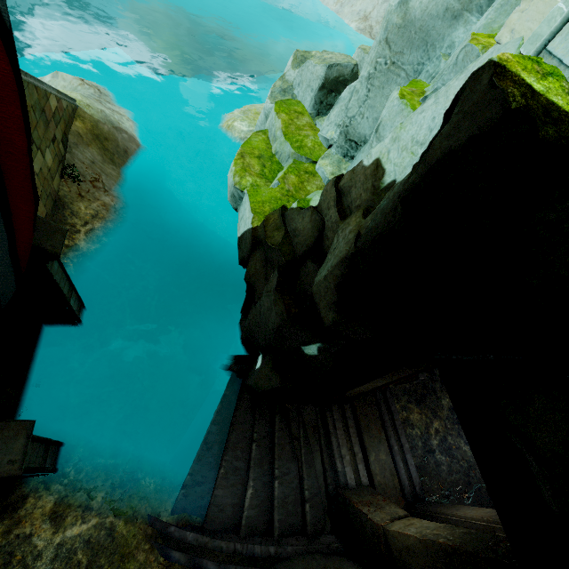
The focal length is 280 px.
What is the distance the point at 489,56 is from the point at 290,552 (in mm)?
8492

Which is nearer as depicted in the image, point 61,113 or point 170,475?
point 170,475

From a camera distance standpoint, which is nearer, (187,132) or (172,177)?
(172,177)

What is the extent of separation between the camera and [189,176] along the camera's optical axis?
1253 centimetres

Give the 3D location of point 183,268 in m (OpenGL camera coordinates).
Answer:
(-3.56, 0.58, -10.03)

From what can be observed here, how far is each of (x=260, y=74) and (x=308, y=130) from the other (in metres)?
25.5

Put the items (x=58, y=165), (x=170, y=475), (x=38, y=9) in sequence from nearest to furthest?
(x=170, y=475)
(x=58, y=165)
(x=38, y=9)

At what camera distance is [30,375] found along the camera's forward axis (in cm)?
679

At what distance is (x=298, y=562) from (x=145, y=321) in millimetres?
6916

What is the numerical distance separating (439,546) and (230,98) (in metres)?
19.8

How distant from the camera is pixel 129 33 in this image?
27.8 m

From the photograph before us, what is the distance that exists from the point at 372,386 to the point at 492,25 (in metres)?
7.46

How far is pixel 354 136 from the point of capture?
29.1ft

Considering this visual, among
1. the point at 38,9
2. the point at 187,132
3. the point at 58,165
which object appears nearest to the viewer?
the point at 58,165

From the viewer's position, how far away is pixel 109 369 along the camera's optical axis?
7684 millimetres

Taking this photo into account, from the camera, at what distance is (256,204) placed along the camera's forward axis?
8.44 meters

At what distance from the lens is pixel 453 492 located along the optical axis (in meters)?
6.55

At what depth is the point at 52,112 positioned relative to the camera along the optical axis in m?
7.97

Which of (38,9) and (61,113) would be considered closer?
(61,113)

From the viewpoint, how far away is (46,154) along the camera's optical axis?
7703 mm

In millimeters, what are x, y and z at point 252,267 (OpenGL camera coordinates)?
(-911, 487, -7984)

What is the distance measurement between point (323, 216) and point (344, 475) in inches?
217

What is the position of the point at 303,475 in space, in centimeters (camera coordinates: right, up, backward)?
(43, -426, -635)
